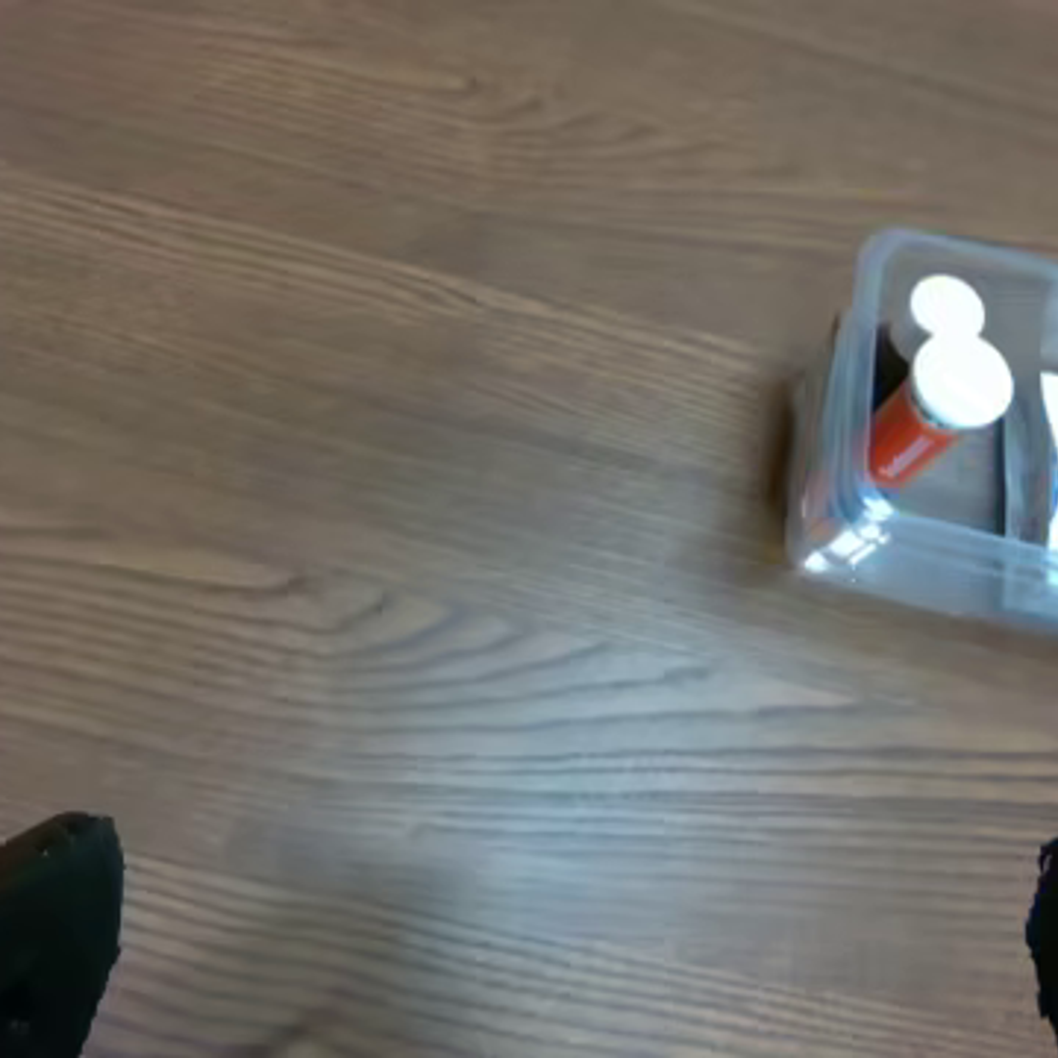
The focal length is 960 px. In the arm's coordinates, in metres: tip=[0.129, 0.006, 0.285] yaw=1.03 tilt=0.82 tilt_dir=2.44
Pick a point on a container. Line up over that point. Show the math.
Container: pixel (906, 545)
Where the gripper would land: (442, 872)
Offset right in the picture ≈ 0.169 m
Offset up in the picture ≈ 0.123 m
Picture right, in the arm's axes = (cos(yaw), sin(yaw)) = (cos(1.03), sin(1.03)) = (0.515, 0.857)
Picture up, in the arm's axes = (-sin(yaw), cos(yaw)) = (-0.857, 0.515)
Move = offset right · picture right + offset up · picture up = 0.169 · (0.515, 0.857) + 0.123 · (-0.857, 0.515) = (-0.018, 0.208) m
Target = tip + move = (0.129, 0.006) + (-0.018, 0.208) = (0.111, 0.214) m
Length of the move = √((-0.018)² + 0.208²) = 0.209 m
Lined up before moving (within 0.02 m)? 0.209 ≥ 0.02, so no
